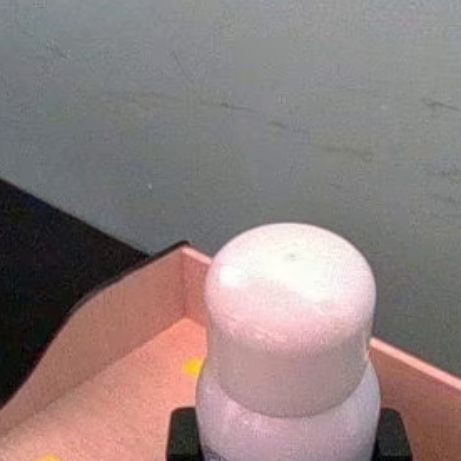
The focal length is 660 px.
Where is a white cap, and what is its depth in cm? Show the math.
Pixel: (288, 289)
Endpoints: (290, 224), (290, 416)
Span in pixels = 416 - 224 = 192 px
Physical span: about 3.8 cm
Depth = focal length * physical span / span in pixels = 660 * 3.8 / 192 = 13.1 cm
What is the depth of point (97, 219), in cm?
70.5
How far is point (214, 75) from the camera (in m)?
0.51
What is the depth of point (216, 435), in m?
0.14
